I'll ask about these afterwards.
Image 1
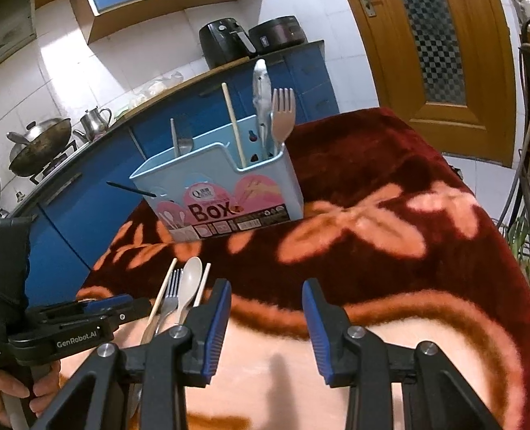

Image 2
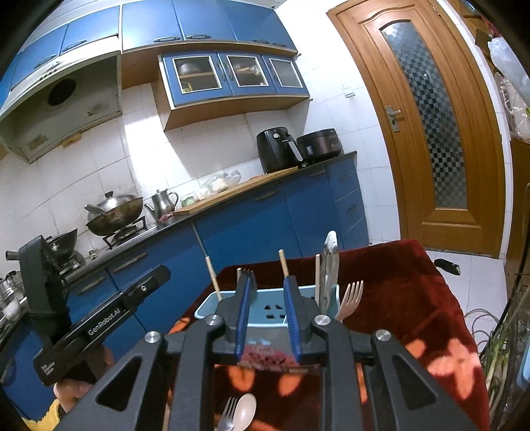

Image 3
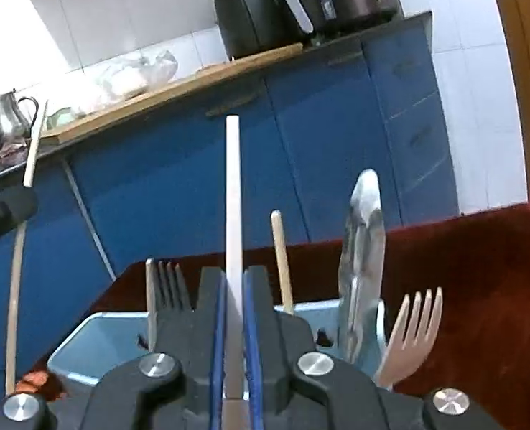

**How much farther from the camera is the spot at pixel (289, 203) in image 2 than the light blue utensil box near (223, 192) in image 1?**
754 mm.

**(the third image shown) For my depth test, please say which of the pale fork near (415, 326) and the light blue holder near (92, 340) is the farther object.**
The light blue holder.

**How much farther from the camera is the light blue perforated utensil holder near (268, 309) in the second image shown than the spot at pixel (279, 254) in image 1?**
40 mm.

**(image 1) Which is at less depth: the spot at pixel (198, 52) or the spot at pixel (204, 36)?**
The spot at pixel (204, 36).

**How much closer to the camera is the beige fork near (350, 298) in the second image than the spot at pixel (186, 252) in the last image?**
684 mm.

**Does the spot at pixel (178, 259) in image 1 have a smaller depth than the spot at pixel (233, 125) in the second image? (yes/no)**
Yes.

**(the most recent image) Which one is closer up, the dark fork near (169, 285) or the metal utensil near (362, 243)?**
The metal utensil.

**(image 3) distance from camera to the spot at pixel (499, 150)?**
1382 mm.

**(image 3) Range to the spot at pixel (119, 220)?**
772 mm.

